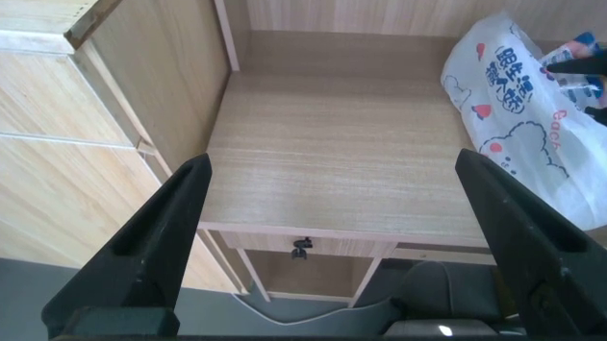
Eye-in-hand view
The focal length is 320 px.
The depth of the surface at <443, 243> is 0.39m.
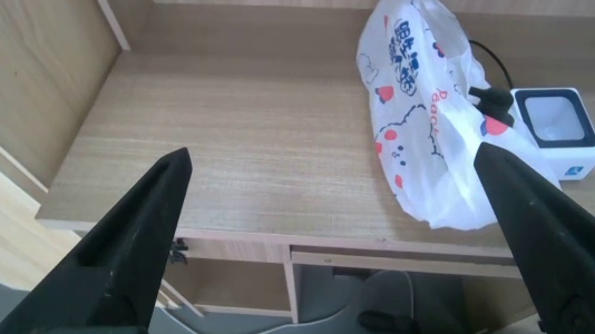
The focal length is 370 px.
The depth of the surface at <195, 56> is 0.55m.
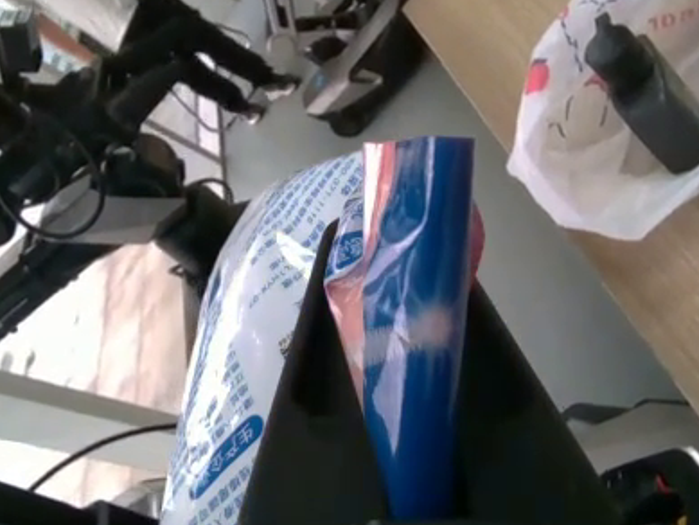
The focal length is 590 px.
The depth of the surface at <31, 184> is 0.54m.
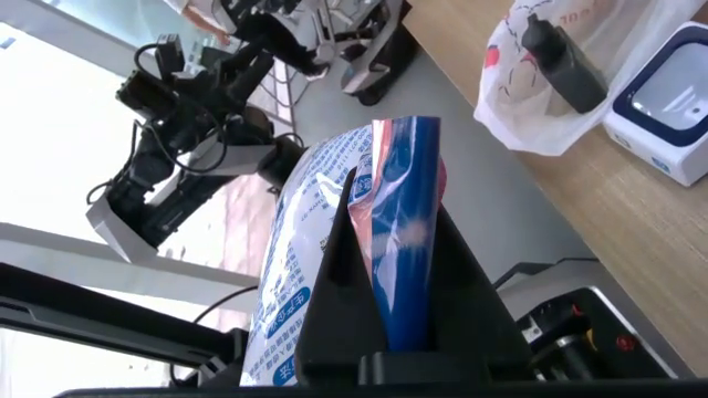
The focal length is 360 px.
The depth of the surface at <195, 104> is 0.55m.
